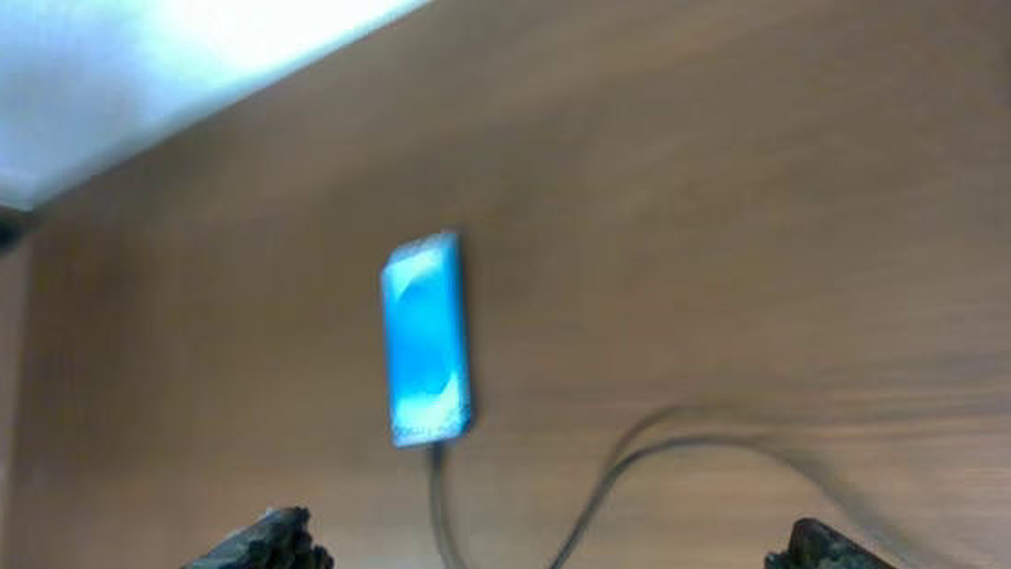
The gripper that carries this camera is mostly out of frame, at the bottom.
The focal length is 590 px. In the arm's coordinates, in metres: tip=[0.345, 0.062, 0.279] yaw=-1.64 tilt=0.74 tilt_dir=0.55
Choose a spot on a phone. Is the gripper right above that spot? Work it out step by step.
Phone: at (430, 385)
Going straight down, the gripper lands at: (784, 453)
Error right in the picture ≈ -0.262 m
Error up in the picture ≈ 0.044 m
Picture right, in the arm's axes = (cos(yaw), sin(yaw)) = (cos(-1.64), sin(-1.64)) = (-0.069, -0.998)
Picture up, in the arm's axes = (-sin(yaw), cos(yaw)) = (0.998, -0.069)
Move = error right · picture right + error up · picture up = -0.262 · (-0.069, -0.998) + 0.044 · (0.998, -0.069) = (0.062, 0.258) m
Target = tip + move = (0.345, 0.062) + (0.062, 0.258) = (0.407, 0.320) m
Length of the move = √(0.062² + 0.258²) = 0.265 m
Lined up (within 0.02 m)? 0.265 ≥ 0.02, so no
